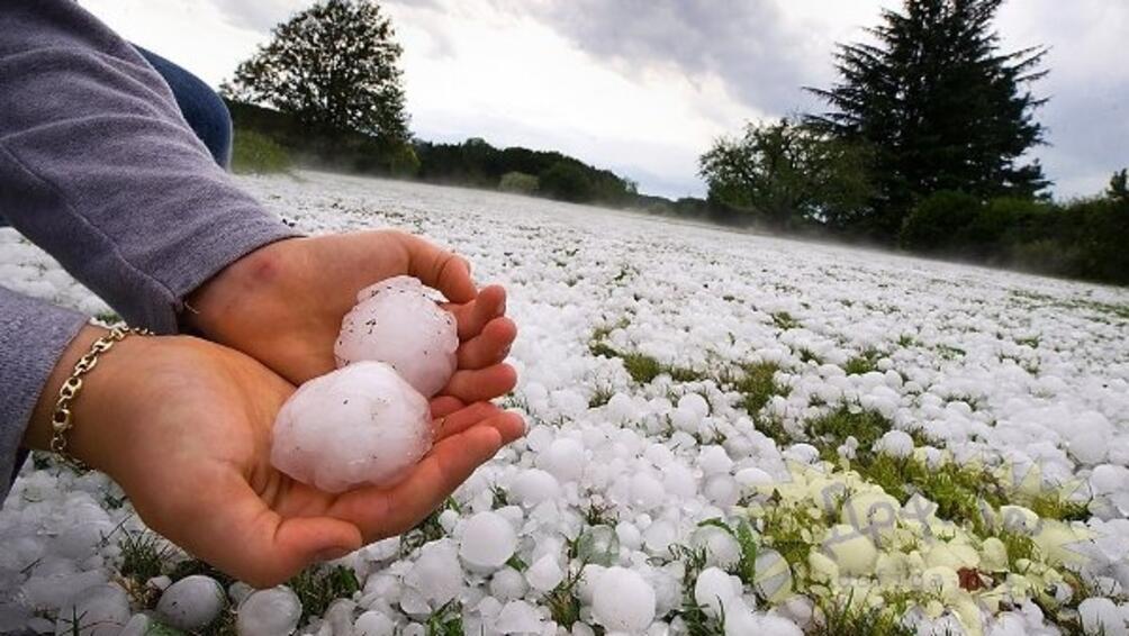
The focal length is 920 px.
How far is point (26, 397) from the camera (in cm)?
31.6
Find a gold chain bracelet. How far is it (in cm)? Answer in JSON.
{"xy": [75, 385], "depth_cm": 32.5}
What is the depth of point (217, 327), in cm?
42.6
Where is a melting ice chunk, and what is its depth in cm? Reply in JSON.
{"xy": [352, 428], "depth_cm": 35.1}
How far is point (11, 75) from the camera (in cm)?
41.3
